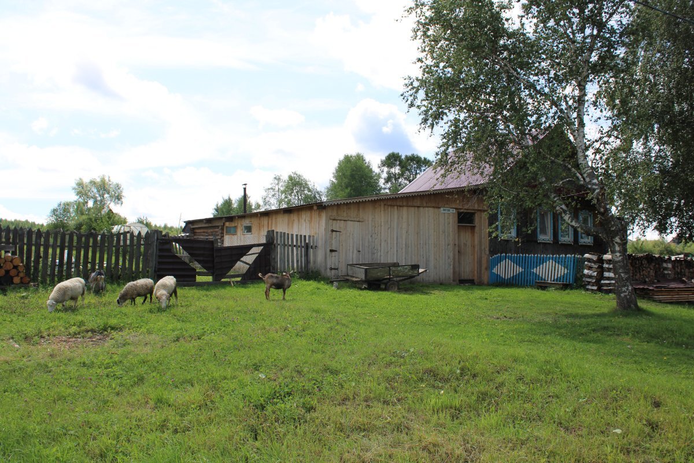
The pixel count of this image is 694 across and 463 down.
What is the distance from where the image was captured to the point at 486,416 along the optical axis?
14.1 feet

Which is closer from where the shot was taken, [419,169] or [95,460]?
[95,460]

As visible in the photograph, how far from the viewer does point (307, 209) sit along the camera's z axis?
671 inches

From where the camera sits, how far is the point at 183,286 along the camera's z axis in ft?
40.4

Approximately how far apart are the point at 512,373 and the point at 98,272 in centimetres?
960

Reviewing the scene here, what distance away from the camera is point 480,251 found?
1930 centimetres

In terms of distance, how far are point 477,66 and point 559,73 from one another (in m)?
2.35

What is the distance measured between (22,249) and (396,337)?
9504 mm

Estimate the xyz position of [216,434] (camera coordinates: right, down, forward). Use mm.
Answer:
(-1166, 1810, 3834)

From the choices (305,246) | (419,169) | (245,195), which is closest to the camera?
(305,246)

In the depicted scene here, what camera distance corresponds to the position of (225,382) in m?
4.82

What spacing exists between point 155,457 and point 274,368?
1906 millimetres

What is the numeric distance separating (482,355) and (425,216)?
1246 centimetres

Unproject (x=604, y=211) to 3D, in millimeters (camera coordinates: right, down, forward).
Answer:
(6781, -526, 11359)

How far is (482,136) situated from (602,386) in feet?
26.5

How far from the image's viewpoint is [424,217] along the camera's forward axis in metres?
18.1

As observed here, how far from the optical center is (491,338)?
7.70m

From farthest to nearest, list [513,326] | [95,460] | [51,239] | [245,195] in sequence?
[245,195], [51,239], [513,326], [95,460]

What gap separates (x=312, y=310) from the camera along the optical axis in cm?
936

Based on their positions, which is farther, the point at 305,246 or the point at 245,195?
the point at 245,195

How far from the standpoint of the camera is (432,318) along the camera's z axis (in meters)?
9.59

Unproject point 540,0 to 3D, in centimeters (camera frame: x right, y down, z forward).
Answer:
(534, -638, 1190)
